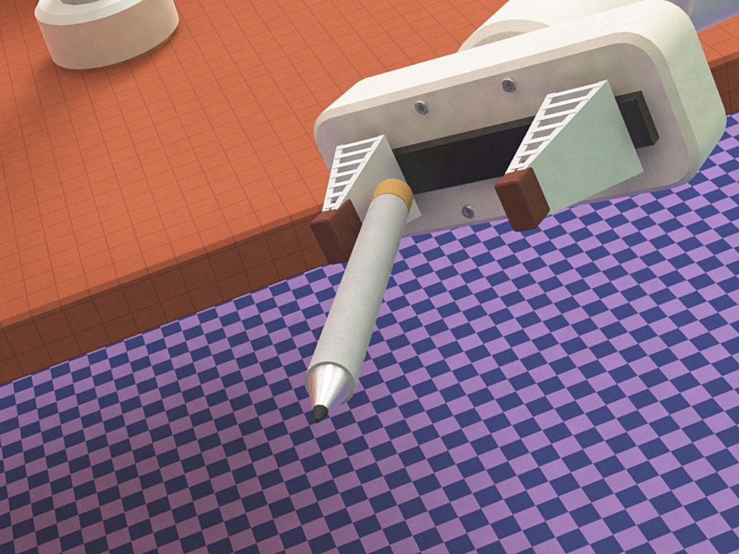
1. Need depth of point (589,426) from the camera. [cm] Leave out the unit.
171.5
2. Need depth of point (400,266) from the camera. [cm] Leave out the unit.
209.1
3. Need depth of the marker @ (358,300) from the camera. [cm] Leave out the unit.
37.2
4. Need depth of point (652,136) from the camera. [cm] Leave out the unit.
41.7
5. Need depth of point (191,397) from the camera. [cm] Leave out the unit.
194.8
6. Need depth of point (55,47) from the camera. [cm] Leave out the unit.
78.0
7. How far is it from point (589,426) over to the marker @ (358,300), in cm? Leave out the unit.
138.1
